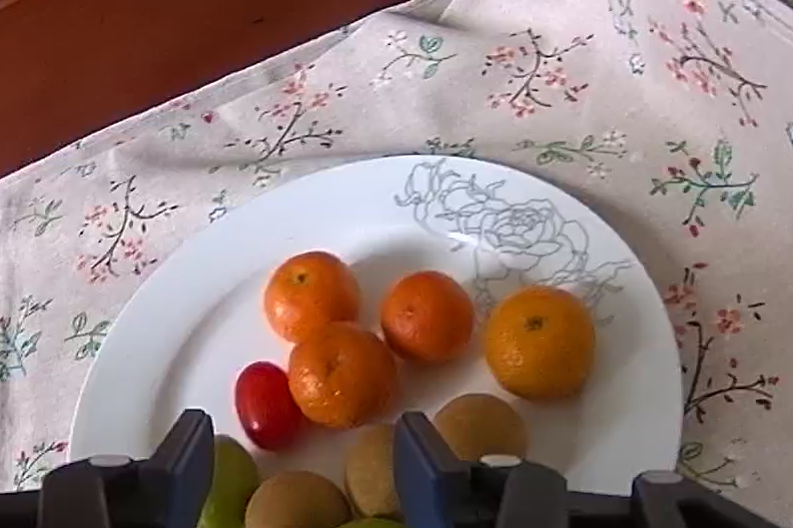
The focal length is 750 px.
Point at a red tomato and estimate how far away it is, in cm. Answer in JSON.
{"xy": [267, 409], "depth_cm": 23.3}
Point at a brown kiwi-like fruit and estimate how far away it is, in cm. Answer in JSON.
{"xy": [295, 508], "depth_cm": 19.8}
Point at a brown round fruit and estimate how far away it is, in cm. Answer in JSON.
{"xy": [477, 427], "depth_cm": 19.3}
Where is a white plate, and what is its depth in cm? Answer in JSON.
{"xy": [488, 225], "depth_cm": 26.0}
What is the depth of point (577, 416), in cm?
20.5
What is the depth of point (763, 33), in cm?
17.6
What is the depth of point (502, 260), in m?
0.25
